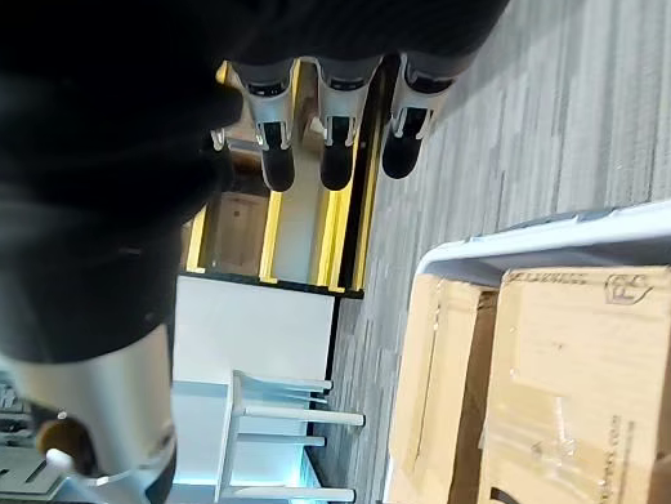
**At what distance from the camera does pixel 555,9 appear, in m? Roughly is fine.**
0.99 meters

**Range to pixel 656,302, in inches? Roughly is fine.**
9 inches

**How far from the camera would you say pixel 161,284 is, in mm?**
70 millimeters

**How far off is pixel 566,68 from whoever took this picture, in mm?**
928 millimeters

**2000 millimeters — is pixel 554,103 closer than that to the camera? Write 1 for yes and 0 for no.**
1

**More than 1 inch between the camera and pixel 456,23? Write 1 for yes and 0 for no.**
1

